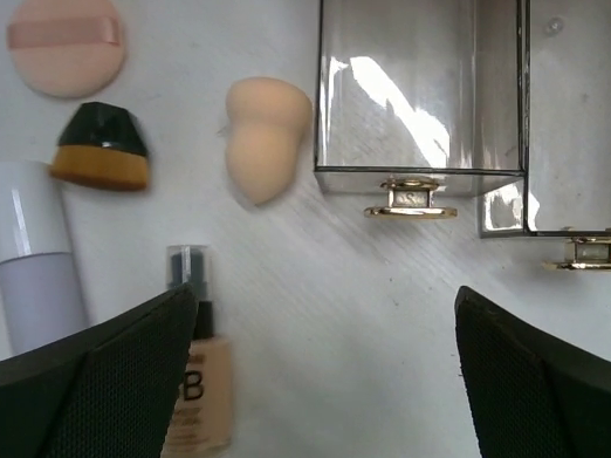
If you swept your gaze across the photo from one side edge to the other, which edge, right or left, should you start from to reach the bottle seen at (36, 273) as late as possible? -> right
Which half of the photo, left or right, would you crop off to get rid of the gold knob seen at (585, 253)? -> right
If my eyes are on the bottle seen at (36, 273) and I'm where the camera is, should I glance left or right to spot the gold knob? -> right
